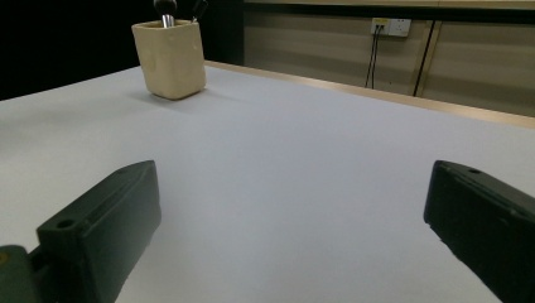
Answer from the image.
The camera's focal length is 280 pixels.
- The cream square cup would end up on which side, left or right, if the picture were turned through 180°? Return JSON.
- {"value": "right"}
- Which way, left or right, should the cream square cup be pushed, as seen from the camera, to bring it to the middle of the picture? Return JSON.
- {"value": "right"}
